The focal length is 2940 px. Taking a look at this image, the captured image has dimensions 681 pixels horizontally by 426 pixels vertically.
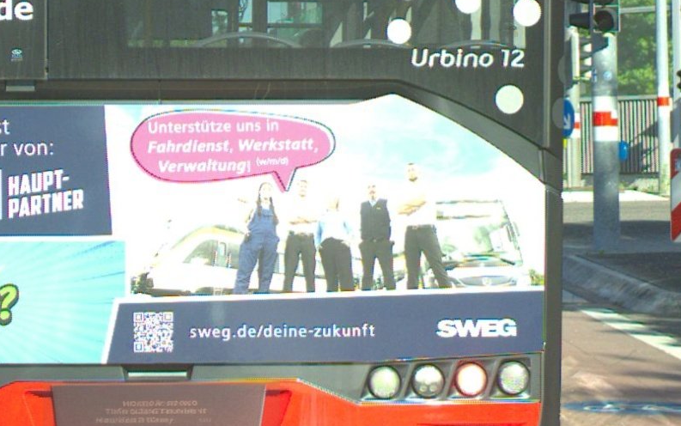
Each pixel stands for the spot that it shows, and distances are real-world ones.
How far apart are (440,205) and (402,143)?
0.23 meters

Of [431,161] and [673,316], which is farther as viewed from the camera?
[673,316]

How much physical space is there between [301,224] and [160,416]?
2.43 ft

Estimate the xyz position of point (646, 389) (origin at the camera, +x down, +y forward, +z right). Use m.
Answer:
(0.99, 16.75, 1.73)

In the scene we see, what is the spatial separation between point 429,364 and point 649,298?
15.1 metres

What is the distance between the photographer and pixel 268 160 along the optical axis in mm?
9027

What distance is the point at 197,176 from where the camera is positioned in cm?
943

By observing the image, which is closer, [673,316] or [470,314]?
[470,314]

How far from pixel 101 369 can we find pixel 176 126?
2.87 feet

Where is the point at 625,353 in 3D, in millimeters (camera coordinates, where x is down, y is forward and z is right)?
(903, 19197, 1847)

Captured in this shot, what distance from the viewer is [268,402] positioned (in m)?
9.09

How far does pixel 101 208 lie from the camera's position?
9.04 meters

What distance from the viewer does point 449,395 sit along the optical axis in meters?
9.13

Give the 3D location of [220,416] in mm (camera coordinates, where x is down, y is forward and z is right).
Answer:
(628, 9146, -372)

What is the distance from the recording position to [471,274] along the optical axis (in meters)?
9.15

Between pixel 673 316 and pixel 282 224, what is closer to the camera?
pixel 282 224

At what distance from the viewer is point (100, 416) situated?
30.0 feet

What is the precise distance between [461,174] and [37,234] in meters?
1.33

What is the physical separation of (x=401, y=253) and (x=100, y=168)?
963 millimetres

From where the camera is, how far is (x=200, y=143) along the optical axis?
915 cm

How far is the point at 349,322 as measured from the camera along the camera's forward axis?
9.09m
